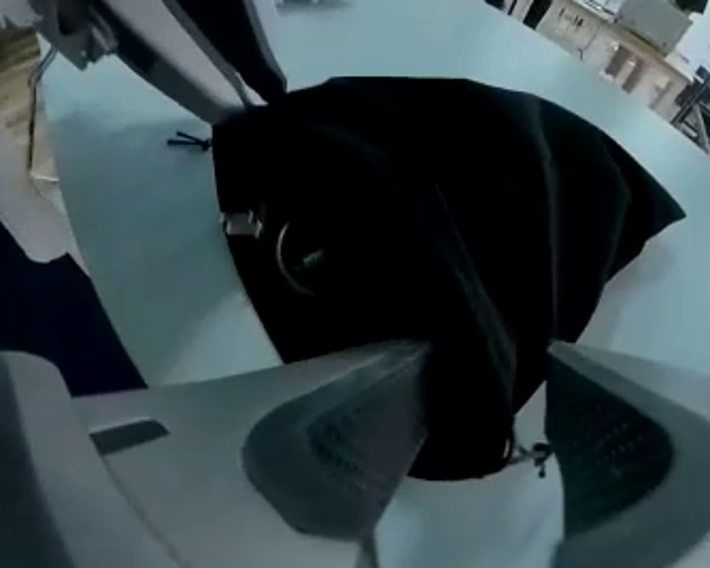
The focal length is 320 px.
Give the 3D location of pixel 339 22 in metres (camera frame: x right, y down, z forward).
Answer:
(-0.044, -0.298, 0.316)

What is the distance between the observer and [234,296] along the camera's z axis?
170mm

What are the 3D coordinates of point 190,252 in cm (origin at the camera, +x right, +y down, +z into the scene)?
(-8.7, -1.3, 17.7)

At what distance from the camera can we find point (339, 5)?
342 mm

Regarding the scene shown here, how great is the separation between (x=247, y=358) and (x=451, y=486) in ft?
0.345

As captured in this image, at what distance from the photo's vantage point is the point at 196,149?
0.679ft

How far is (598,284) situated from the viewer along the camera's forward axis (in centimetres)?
17.0

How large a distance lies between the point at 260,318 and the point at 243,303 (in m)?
0.011

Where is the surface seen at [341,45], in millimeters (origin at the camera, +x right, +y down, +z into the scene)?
(-33, -239, 288)

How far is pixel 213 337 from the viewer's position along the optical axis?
0.161 m

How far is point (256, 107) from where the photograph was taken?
0.164 metres

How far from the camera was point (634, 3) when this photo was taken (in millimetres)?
806

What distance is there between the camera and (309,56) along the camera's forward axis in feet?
0.888

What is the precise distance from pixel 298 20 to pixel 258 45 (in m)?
0.215

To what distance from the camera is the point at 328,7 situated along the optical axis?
336 millimetres
